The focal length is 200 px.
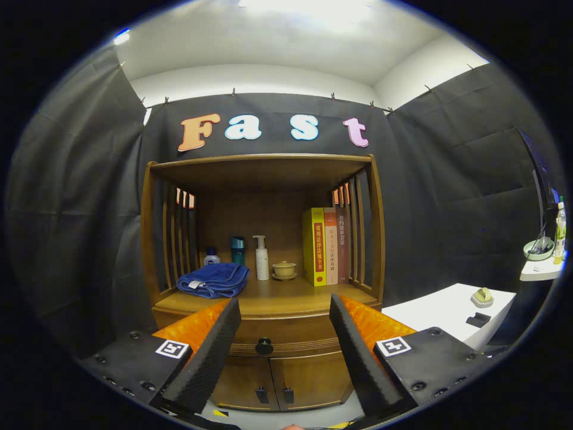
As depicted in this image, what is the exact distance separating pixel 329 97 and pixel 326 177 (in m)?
1.760

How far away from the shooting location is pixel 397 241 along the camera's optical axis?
1.374 m

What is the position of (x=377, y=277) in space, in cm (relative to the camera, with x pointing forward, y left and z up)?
(43.9, -23.4, -18.1)

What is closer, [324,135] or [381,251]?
[381,251]

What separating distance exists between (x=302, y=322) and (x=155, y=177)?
1.913ft

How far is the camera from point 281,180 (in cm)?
66.8

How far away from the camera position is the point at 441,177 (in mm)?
1241

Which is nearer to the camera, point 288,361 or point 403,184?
point 288,361

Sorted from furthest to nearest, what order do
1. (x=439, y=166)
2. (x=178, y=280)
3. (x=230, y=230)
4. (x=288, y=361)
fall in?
(x=439, y=166) > (x=230, y=230) > (x=178, y=280) > (x=288, y=361)

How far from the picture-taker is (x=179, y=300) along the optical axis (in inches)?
17.21

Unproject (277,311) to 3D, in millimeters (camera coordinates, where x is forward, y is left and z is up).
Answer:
(415, 22, -263)

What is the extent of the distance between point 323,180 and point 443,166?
4.450 feet

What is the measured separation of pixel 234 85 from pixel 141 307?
95.36 inches

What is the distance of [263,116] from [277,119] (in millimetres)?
129

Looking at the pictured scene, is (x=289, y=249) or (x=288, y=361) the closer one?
(x=288, y=361)

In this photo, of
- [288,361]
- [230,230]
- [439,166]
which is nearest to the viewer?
[288,361]

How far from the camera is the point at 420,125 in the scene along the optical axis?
1.427m

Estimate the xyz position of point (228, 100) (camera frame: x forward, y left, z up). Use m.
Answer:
(1.468, 0.536, 1.226)

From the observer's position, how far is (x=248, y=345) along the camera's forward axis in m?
0.353

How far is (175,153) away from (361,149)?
156.4 cm

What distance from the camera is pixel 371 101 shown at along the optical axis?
1.924 m

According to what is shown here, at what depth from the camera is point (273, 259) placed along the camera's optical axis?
32.47 inches

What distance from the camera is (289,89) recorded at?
1699 millimetres
